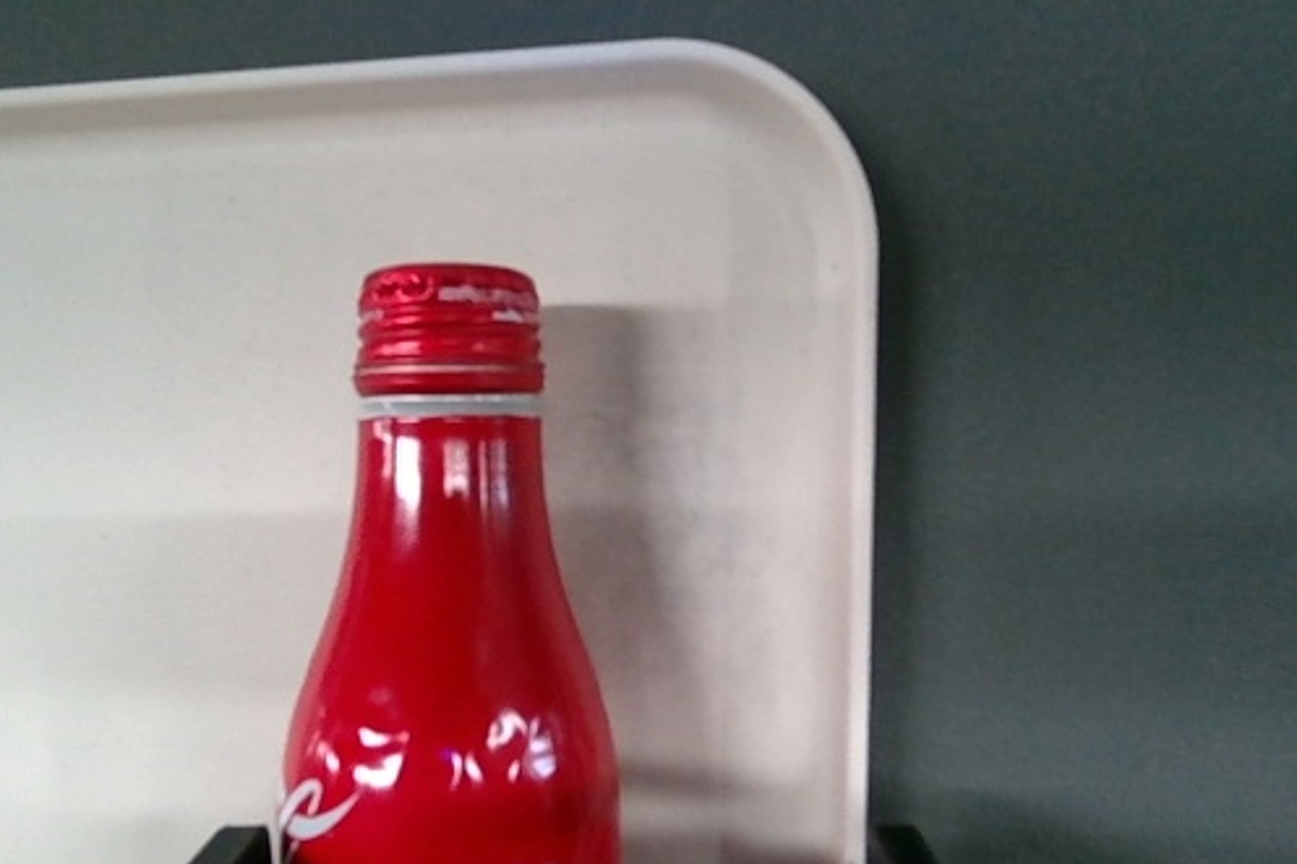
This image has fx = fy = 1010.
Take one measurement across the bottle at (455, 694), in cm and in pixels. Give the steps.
Physical span ≈ 4.3 cm
Edges: (301, 694), (598, 694)
Span in pixels = 598 - 301 = 297 px
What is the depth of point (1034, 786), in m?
0.17
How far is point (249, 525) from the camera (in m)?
0.20
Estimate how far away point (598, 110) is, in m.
0.18
